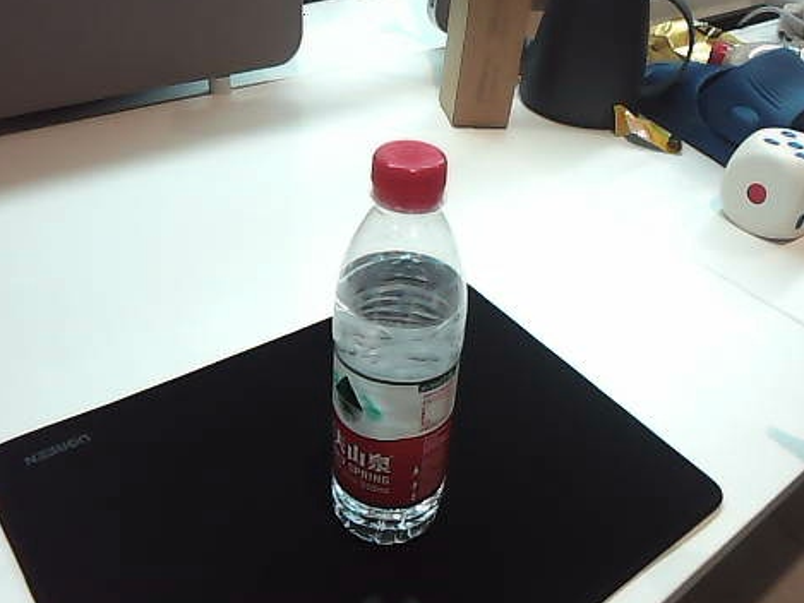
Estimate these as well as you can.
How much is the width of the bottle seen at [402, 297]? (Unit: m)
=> 0.061 meters
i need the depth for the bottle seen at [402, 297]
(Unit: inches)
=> 13.6 inches
